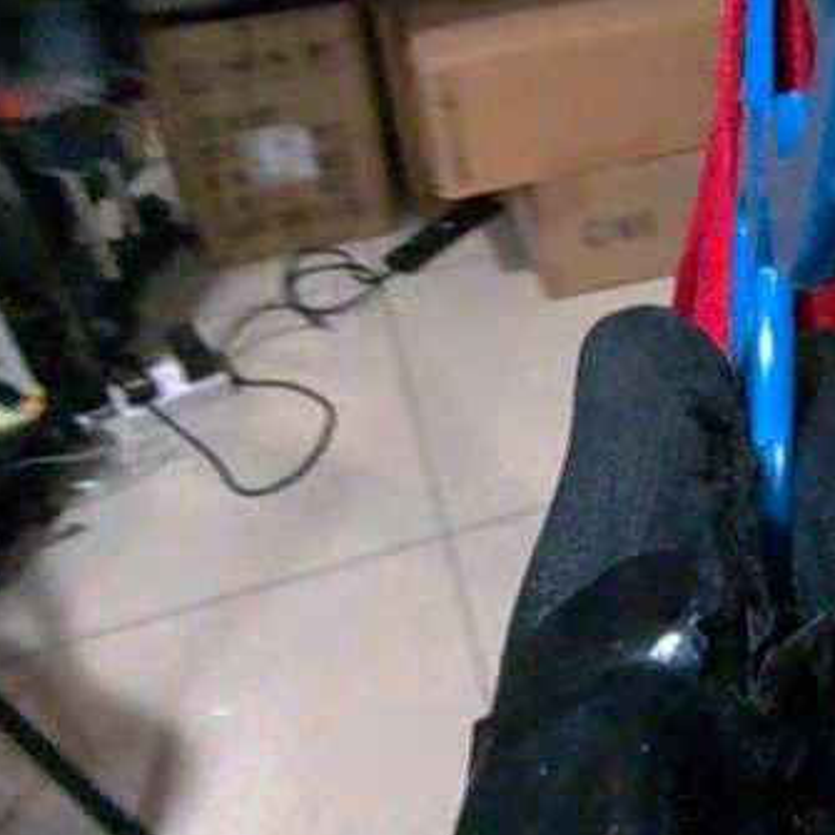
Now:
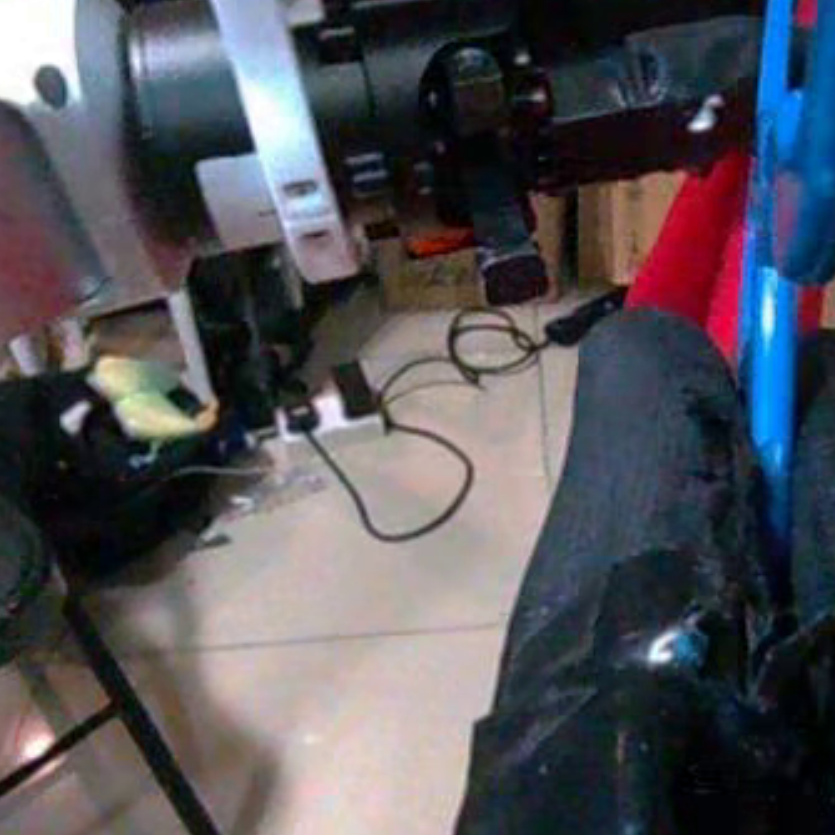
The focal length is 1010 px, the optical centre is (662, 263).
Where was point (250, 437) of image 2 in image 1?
[85, 419]
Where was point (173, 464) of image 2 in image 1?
[4, 461]
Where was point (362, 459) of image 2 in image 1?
[213, 421]
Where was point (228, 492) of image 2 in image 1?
[71, 478]
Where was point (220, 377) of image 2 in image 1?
[41, 364]
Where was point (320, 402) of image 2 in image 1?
[156, 371]
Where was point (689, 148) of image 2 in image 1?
moved
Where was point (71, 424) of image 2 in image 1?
out of view
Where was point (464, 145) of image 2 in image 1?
moved
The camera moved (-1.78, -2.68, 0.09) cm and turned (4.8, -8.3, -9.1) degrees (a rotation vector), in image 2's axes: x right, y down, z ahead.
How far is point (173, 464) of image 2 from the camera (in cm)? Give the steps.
In image 1: (4, 461)
Lens distortion: small
Corrected for the turn = (4, 461) rotated by (-4.8, 8.3, 9.1) degrees = (160, 441)
Disparity in y = 441 - 464 = -23 px
Pixels from centre = 441 - 263 = 178 px
Depth = (focal length × move down - pixels from centre × move ahead) / disparity = (1010 × (-2.68) - 178 × 0.09) / (-23) = (-2706.8 - 16.02) / (-23) = -2722.82 / (-23) = 118.4 cm
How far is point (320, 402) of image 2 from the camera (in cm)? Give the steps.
In image 1: (156, 371)
Lens distortion: small
Corrected for the turn = (156, 371) rotated by (-4.8, 8.3, 9.1) degrees = (307, 382)
Disparity in y = 382 - 402 = -20 px
Pixels from centre = 382 - 263 = 119 px
Depth = (focal length × move down - pixels from centre × move ahead) / disparity = (1010 × (-2.68) - 119 × 0.09) / (-20) = (-2706.8 - 10.71) / (-20) = -2717.51 / (-20) = 135.9 cm
